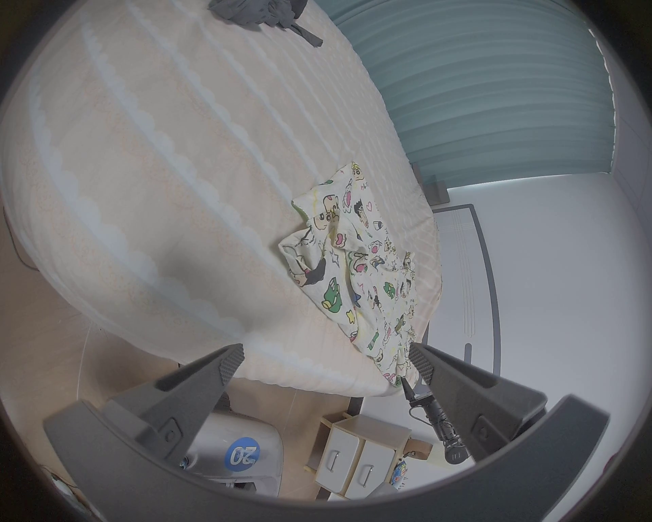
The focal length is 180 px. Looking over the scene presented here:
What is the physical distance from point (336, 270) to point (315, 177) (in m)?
0.141

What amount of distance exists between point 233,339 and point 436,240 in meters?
1.079

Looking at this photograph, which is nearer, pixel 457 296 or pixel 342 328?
pixel 342 328

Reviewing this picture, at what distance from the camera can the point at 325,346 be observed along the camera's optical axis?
0.762 ft

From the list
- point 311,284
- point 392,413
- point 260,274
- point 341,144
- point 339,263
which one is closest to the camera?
point 260,274

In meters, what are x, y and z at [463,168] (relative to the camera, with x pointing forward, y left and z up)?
(1.300, -1.329, 0.888)

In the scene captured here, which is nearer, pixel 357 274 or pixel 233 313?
pixel 233 313

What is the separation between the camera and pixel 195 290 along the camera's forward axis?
11.7 centimetres

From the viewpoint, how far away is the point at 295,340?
194 mm

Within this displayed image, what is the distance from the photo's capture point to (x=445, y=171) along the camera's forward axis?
1418 millimetres

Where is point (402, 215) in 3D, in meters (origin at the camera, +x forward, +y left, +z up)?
(0.661, -0.308, 0.182)

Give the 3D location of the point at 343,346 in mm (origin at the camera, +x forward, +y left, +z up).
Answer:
(265, -30, -137)

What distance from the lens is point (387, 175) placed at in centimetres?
57.1

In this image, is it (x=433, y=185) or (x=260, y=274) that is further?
(x=433, y=185)

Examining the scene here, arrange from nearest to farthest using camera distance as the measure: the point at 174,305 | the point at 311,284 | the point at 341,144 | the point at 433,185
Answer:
the point at 174,305
the point at 311,284
the point at 341,144
the point at 433,185

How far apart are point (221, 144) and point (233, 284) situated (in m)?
0.134

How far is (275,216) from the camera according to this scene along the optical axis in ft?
0.605

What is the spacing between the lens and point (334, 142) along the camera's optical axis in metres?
0.301

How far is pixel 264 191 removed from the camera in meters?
0.175

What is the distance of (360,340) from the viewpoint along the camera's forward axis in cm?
27.2

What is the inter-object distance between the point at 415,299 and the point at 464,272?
2.331 ft

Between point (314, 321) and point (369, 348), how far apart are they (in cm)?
14.7

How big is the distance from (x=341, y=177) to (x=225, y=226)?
213 mm
